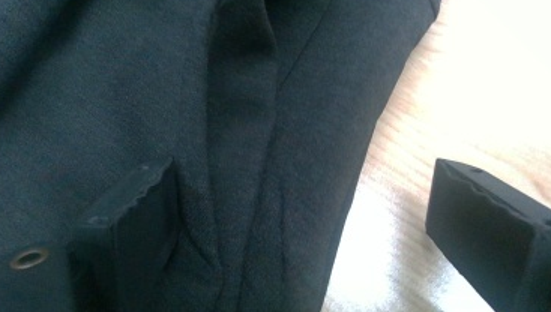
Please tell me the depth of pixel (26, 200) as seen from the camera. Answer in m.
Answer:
About 0.100m from the camera.
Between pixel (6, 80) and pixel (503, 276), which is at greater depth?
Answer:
Pixel (6, 80) is further away.
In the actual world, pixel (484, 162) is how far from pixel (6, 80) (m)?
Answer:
That's roughly 0.171m.
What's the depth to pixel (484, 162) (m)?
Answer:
The camera is 0.117m from pixel (484, 162).
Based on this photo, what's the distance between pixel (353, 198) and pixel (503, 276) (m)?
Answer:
Approximately 0.046m.
